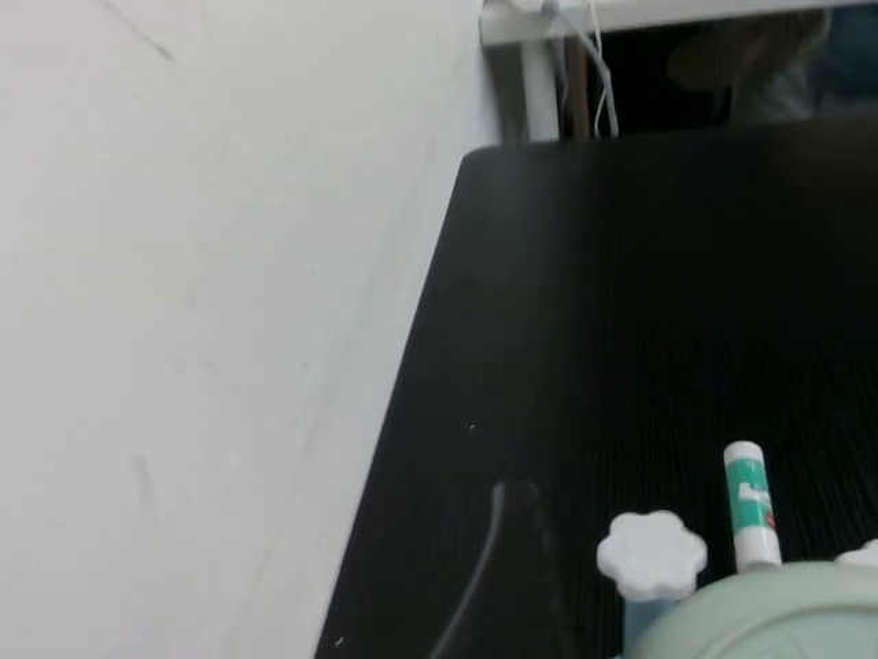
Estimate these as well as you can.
Can you estimate how wide the white flower cap at [653, 559] actually is, in cm? Roughly is fine. Answer in JSON.
Answer:
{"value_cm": 3}
